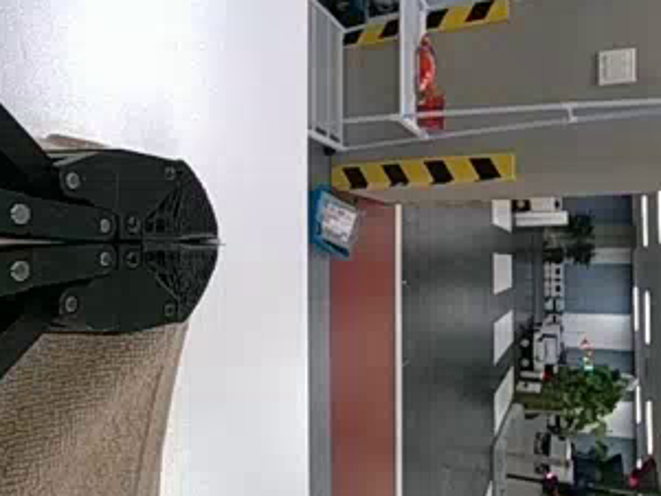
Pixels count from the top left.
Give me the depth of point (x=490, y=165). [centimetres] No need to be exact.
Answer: Somewhere near 180 cm.
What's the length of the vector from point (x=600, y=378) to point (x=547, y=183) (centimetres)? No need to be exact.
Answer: Straight line: 763 cm.
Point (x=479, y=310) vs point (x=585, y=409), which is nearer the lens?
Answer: Point (x=479, y=310) is the nearer one.
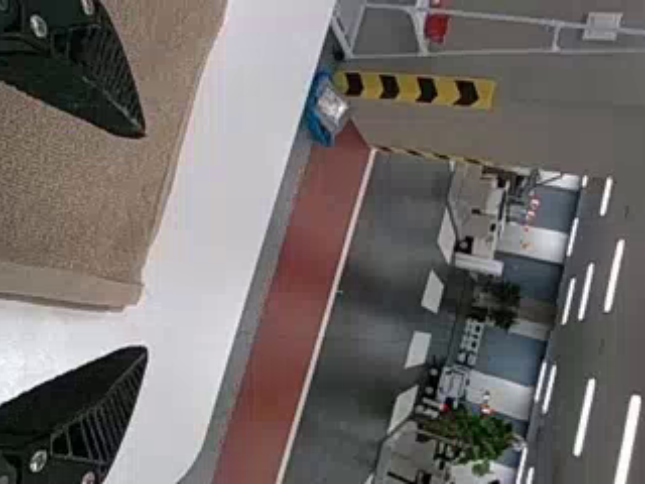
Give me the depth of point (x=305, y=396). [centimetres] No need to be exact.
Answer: Somewhere near 300 cm.
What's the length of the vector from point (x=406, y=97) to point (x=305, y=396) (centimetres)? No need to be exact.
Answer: Straight line: 203 cm.
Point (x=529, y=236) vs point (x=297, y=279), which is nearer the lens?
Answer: Point (x=297, y=279) is the nearer one.
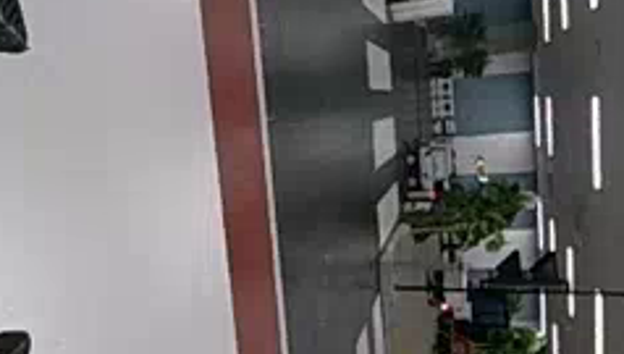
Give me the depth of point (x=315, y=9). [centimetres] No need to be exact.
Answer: Somewhere near 445 cm.
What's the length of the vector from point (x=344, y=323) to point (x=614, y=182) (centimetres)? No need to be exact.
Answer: Straight line: 423 cm.
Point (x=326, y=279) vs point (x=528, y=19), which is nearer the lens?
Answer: Point (x=326, y=279) is the nearer one.
